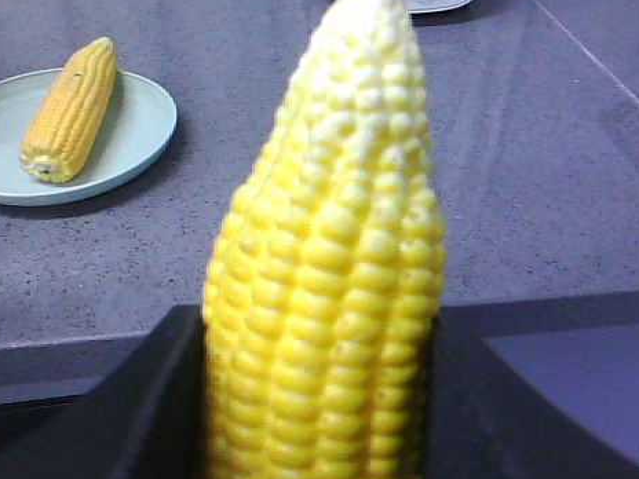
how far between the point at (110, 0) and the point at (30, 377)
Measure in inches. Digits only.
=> 21.7
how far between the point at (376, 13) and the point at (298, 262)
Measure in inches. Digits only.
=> 1.5
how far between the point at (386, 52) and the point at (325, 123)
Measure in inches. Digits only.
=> 0.5
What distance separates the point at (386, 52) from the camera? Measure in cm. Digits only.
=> 10.0
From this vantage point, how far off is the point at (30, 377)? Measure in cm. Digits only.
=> 45.6
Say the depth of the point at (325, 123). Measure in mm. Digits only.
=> 100
